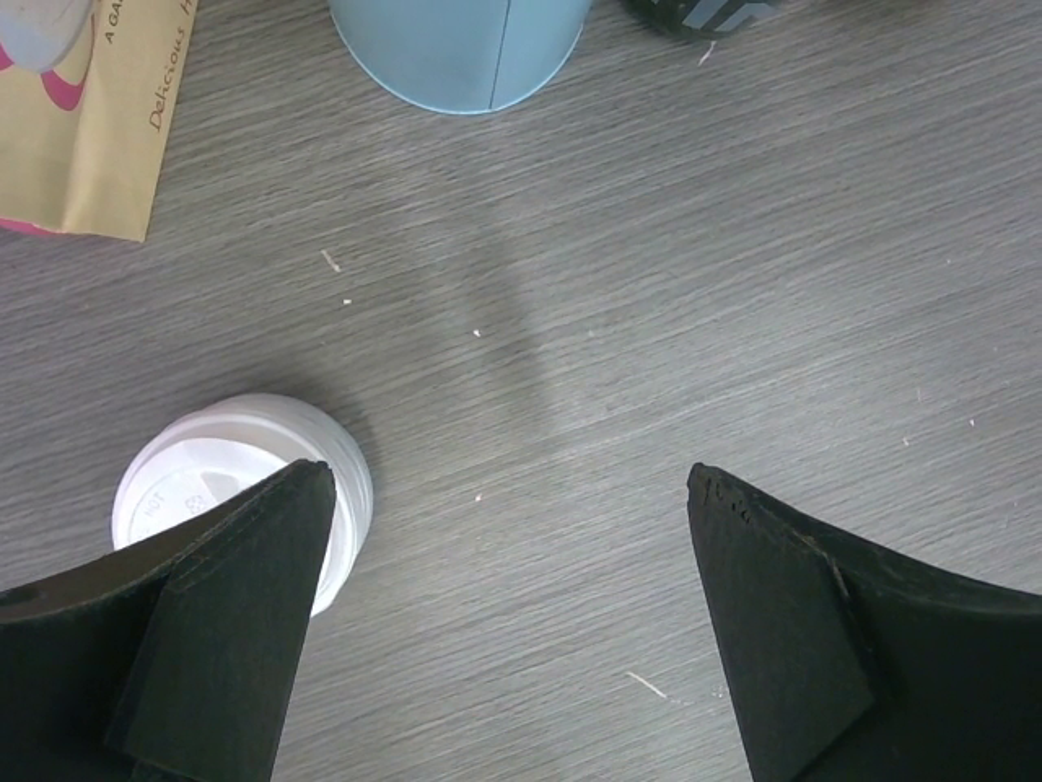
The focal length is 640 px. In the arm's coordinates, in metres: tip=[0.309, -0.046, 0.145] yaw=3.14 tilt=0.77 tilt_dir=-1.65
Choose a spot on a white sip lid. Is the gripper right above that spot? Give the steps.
White sip lid: pixel (212, 481)
Where the gripper would land: (487, 403)
Offset right in the image: about -0.101 m
Offset up in the image: about -0.021 m
Image right, in the arm's axes = (cos(yaw), sin(yaw)) = (cos(3.14), sin(3.14)) = (-1.000, 0.002)
Image up, in the arm's axes = (-sin(yaw), cos(yaw)) = (-0.002, -1.000)
Move = offset right * image right + offset up * image up = -0.101 * (-1.000, 0.002) + (-0.021) * (-0.002, -1.000) = (0.101, 0.021) m
Target = tip + move = (0.309, -0.046) + (0.101, 0.021) = (0.410, -0.025) m
Length of the move = sqrt(0.101^2 + 0.021^2) = 0.103 m
Lined up (within 0.02 m)? 0.103 >= 0.02, so no
